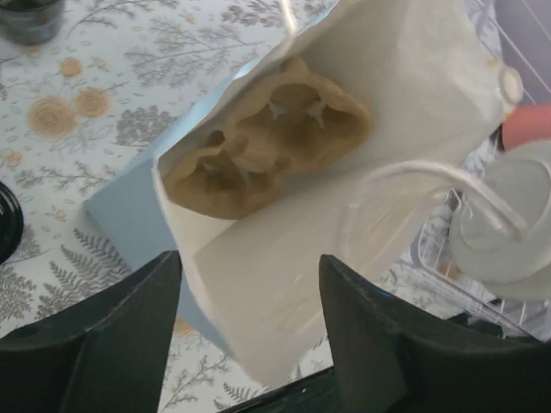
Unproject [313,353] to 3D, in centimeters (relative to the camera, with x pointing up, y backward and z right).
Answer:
(-18.2, -48.0, 4.7)

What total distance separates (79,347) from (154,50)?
16.36 inches

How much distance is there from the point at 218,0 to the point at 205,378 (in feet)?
1.420

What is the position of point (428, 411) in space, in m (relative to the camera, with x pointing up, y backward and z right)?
(-0.032, -0.061, 0.024)

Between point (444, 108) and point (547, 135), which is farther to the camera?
point (547, 135)

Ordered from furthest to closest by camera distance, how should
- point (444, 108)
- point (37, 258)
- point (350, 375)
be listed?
point (37, 258)
point (444, 108)
point (350, 375)

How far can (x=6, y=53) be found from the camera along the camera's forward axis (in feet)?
1.148

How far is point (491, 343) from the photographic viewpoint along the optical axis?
7.0 cm

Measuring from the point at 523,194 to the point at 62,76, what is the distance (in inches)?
21.42

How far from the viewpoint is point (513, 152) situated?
21.46 inches

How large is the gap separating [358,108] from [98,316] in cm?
25.6

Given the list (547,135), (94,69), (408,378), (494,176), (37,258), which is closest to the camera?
(408,378)

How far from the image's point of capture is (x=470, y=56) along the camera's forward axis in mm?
260

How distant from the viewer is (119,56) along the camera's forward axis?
399 mm

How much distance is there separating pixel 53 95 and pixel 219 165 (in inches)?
6.92

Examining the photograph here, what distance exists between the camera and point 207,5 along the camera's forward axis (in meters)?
0.450

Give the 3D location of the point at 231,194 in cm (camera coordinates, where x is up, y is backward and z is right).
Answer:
(1.2, -41.1, -4.7)

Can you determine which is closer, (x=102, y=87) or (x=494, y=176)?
(x=102, y=87)

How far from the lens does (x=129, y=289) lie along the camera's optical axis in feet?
0.325

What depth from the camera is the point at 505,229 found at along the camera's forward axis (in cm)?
48.7

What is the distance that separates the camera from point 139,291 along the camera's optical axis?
98mm

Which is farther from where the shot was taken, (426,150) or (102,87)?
(102,87)

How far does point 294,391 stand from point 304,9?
484 millimetres
